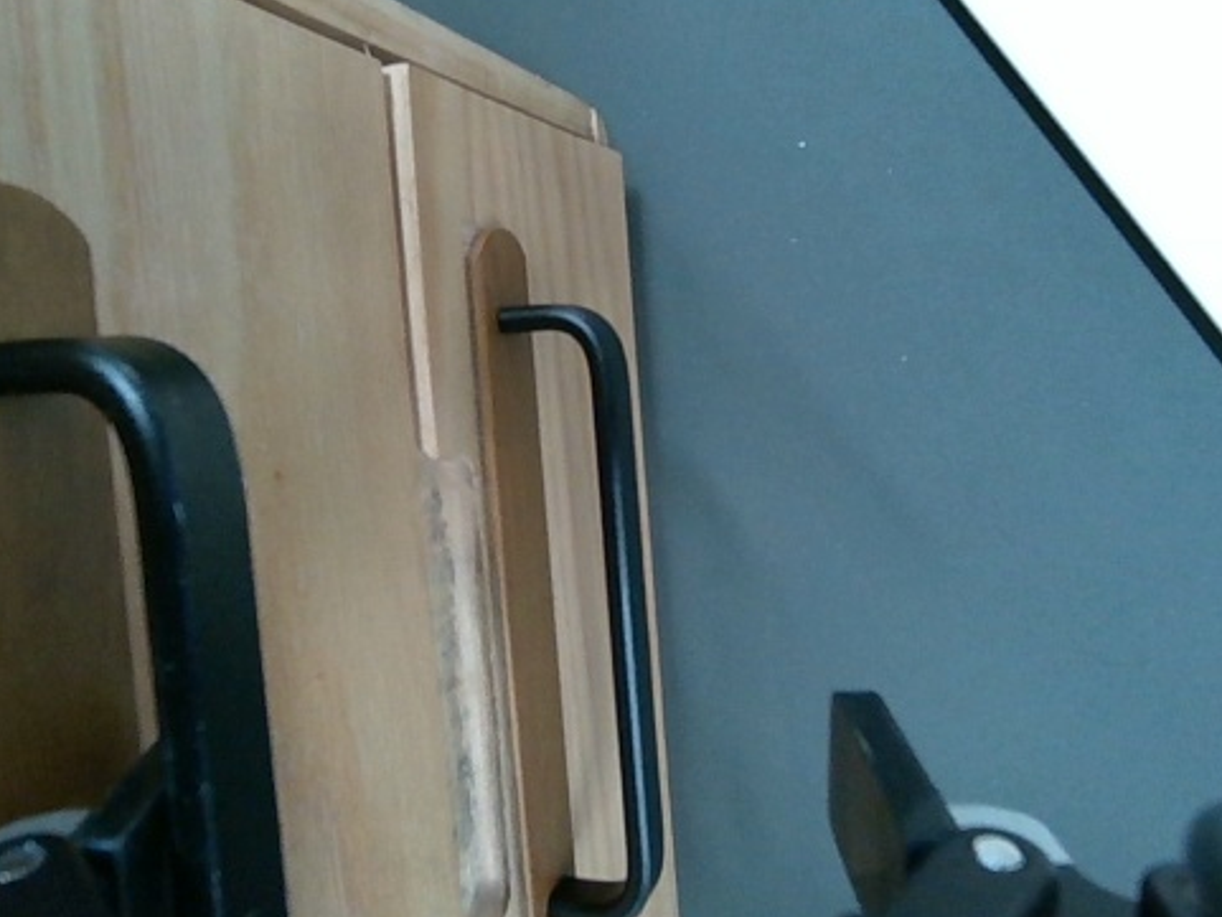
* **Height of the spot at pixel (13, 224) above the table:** 270 mm
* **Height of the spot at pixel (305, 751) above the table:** 219 mm
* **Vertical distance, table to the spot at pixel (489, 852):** 155 mm
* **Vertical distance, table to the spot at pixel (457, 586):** 155 mm
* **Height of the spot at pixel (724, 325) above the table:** 0 mm
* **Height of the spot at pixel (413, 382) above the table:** 166 mm
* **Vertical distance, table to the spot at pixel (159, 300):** 242 mm
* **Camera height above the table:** 369 mm
